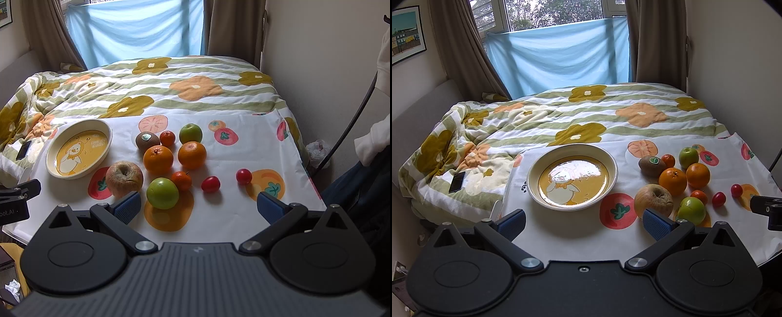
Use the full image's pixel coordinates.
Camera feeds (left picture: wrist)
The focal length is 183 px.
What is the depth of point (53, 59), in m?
1.238
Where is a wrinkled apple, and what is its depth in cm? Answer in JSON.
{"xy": [124, 179], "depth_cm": 29.2}
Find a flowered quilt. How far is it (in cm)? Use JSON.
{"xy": [158, 90], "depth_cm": 95.1}
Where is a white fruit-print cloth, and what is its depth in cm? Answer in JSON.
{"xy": [231, 156], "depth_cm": 40.8}
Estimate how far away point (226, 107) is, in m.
0.859
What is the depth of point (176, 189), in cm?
30.9
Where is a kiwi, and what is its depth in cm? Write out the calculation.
Position in the image: (147, 141)
Opposite edges: (136, 145), (156, 135)
Span in pixels = √((156 − 136)² + (145 − 135)²) = 22 px
True span ≈ 5.0 cm
Distance from the camera = focal length × true span ÷ span in pixels = 183 × 5.0 ÷ 22 = 41.6 cm
